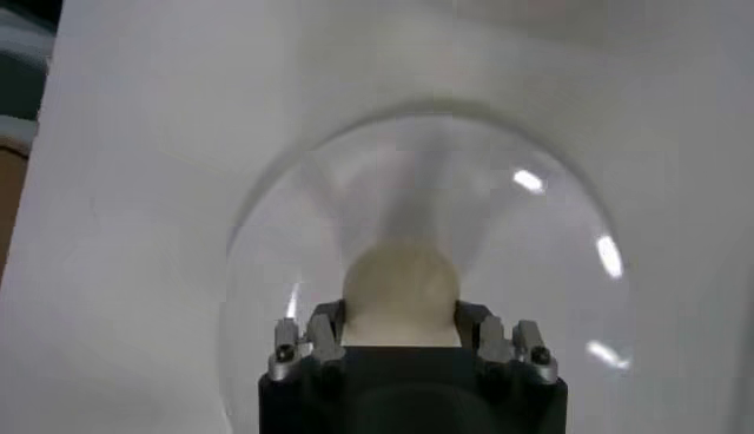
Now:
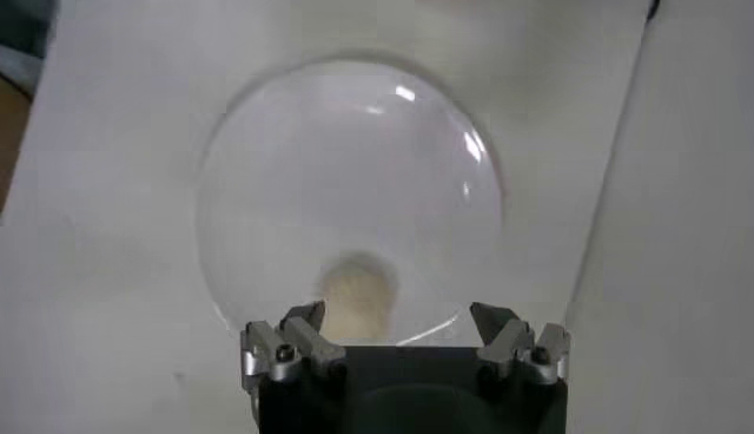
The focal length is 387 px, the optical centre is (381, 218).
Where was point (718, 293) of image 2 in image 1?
out of view
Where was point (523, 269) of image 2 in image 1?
[605, 392]
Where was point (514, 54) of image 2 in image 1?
[587, 131]
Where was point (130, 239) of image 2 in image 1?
[131, 367]
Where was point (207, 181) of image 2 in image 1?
[222, 296]
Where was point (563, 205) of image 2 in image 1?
[654, 311]
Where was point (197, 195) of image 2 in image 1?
[209, 313]
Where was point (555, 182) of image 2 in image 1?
[642, 282]
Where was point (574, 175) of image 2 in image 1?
[666, 272]
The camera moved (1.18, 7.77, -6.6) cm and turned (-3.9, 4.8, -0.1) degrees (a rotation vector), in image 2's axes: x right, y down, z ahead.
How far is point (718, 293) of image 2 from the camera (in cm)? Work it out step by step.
In image 1: out of view, so can't triangulate
Estimated depth ≈ 33.0 cm
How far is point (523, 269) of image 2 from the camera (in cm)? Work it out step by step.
In image 1: (605, 392)
Lens distortion: small
Corrected for the turn = (605, 392) rotated by (3.9, -4.8, 0.1) degrees = (558, 355)
Shift in y = 355 - 269 = 86 px
Pixels from centre = 355 - 218 = 137 px
Depth = (focal length × move down - pixels from centre × move ahead) / shift = (387 × 7.77 - 137 × (-6.6)) / 86 = (3006.99 - (-904.2)) / 86 = 3911.19 / 86 = 45.5 cm
